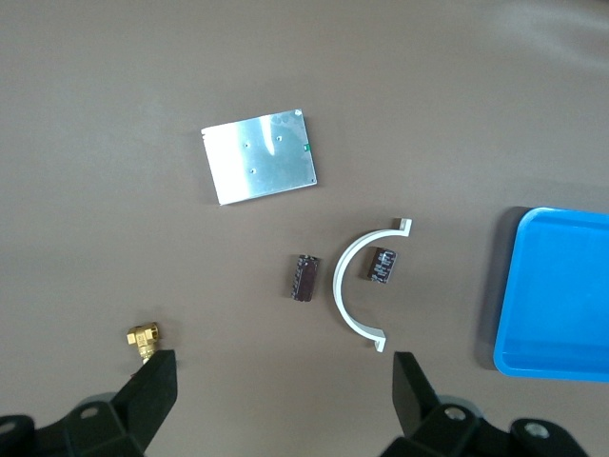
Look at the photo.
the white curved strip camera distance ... 54.1 centimeters
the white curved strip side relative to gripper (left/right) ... right
